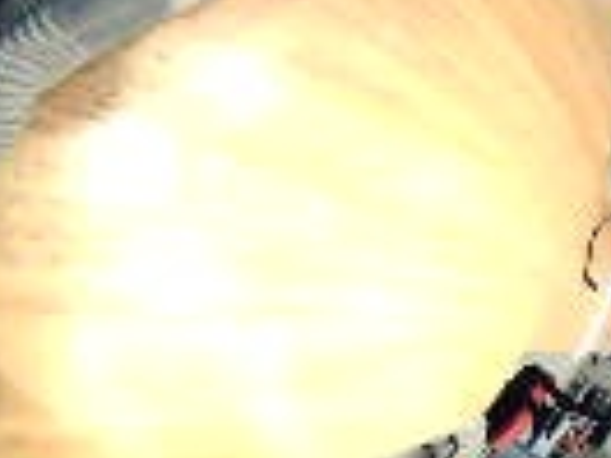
Operator: which of pixel (252, 404) and pixel (94, 446) does the camera see from farther away
(A) pixel (94, 446)
(B) pixel (252, 404)
Robot: B
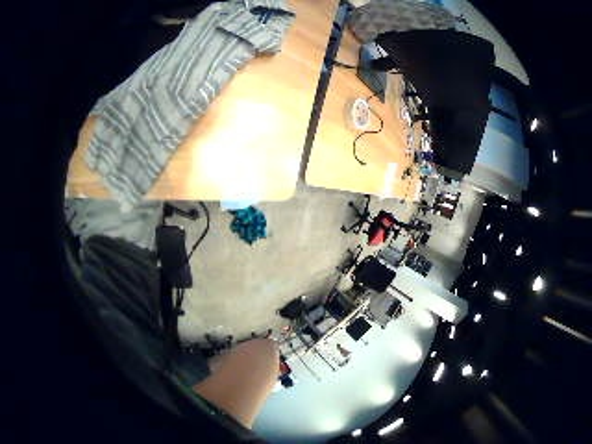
Operator: which of pixel (300, 280) and pixel (248, 211) does the camera see from farther away
(A) pixel (248, 211)
(B) pixel (300, 280)
Robot: B
